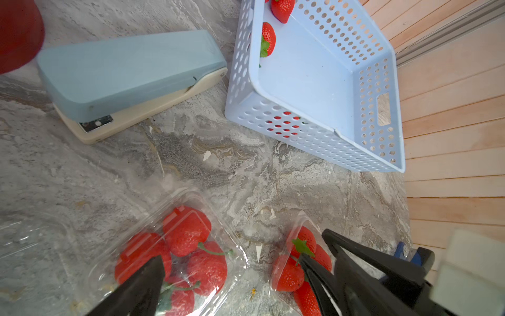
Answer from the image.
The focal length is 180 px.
how far left right up down to get on the container seen at x=319, y=99
Right 13.7 centimetres, then up 3.5 centimetres

Question for the scene: gripper goes 40 centimetres ahead in its facing direction — is the container seen at x=319, y=99 still beyond it? Return a boolean.
False

